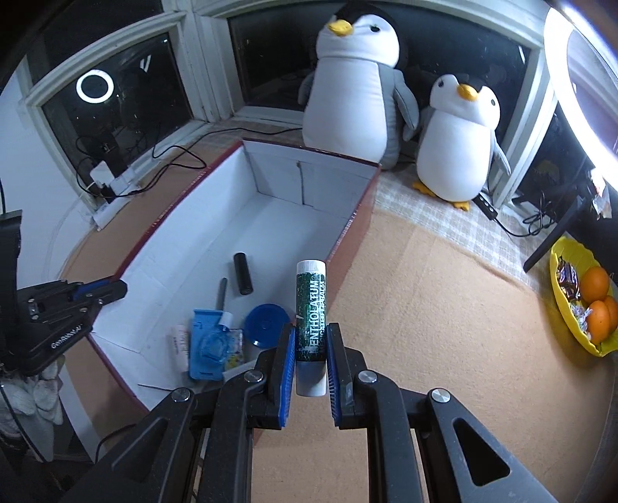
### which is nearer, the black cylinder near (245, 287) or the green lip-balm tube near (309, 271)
the green lip-balm tube

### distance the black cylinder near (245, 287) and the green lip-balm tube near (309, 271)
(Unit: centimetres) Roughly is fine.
roughly 16 centimetres

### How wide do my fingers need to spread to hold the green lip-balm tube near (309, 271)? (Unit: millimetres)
roughly 15 millimetres

